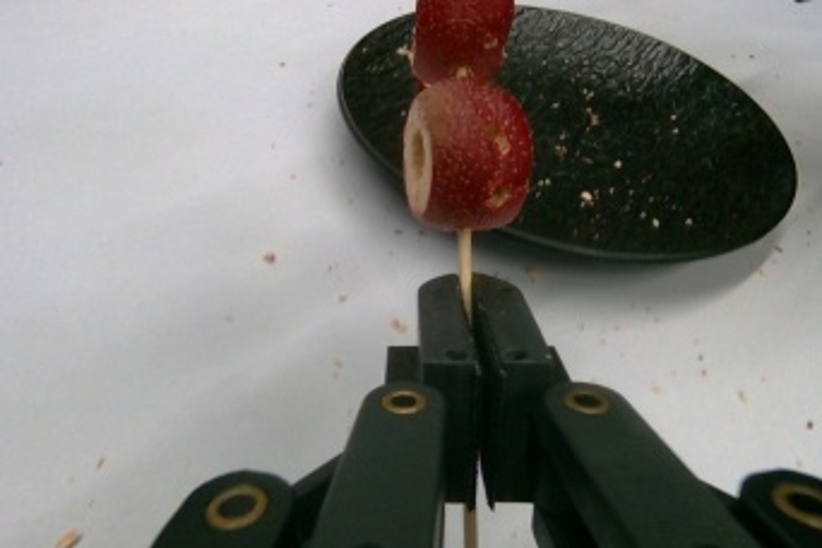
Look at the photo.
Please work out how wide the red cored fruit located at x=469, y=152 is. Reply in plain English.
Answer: My estimate is 0.9 inches.
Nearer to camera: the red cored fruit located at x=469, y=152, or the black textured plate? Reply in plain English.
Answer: the red cored fruit
